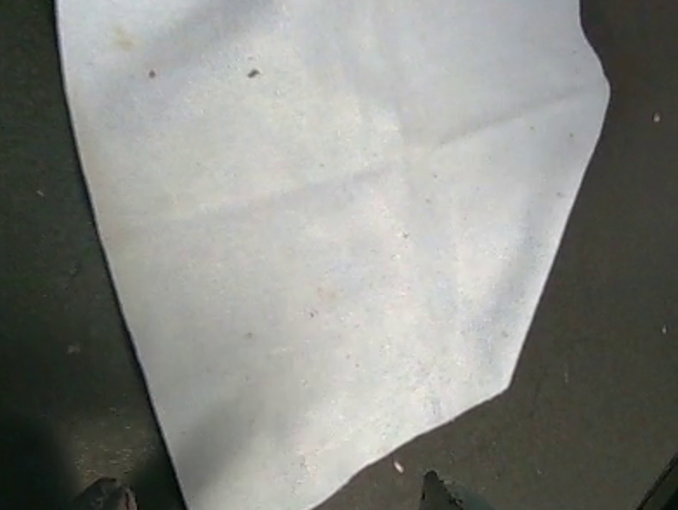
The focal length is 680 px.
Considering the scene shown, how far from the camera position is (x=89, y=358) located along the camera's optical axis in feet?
0.330

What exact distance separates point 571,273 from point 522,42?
5.8 centimetres

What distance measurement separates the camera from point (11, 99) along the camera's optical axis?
3.73 inches

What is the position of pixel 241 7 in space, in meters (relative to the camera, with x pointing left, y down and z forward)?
(0.017, -0.043, 0.119)

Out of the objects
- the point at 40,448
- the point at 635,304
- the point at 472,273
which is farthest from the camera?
the point at 635,304

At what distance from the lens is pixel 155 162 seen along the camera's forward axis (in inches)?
4.26

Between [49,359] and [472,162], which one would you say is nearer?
[49,359]

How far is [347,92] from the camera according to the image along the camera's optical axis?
0.134m

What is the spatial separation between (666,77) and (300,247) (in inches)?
5.60

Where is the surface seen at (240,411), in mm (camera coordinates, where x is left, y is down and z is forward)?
(17, 27, 116)

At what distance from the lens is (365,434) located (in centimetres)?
13.3

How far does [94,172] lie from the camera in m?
0.102

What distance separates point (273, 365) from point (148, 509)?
0.106ft

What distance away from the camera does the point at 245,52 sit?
0.392 ft

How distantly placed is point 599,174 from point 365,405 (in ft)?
0.317

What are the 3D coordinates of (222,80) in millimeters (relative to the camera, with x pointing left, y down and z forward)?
(20, -30, 116)

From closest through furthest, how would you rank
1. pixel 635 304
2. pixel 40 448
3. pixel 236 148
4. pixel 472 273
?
pixel 40 448 → pixel 236 148 → pixel 472 273 → pixel 635 304

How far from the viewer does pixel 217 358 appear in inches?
4.48

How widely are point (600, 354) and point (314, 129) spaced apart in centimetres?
10.5

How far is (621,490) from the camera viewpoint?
190 millimetres

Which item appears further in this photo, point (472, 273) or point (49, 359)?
point (472, 273)

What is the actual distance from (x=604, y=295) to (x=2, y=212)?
0.496ft

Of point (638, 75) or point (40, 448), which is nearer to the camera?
point (40, 448)
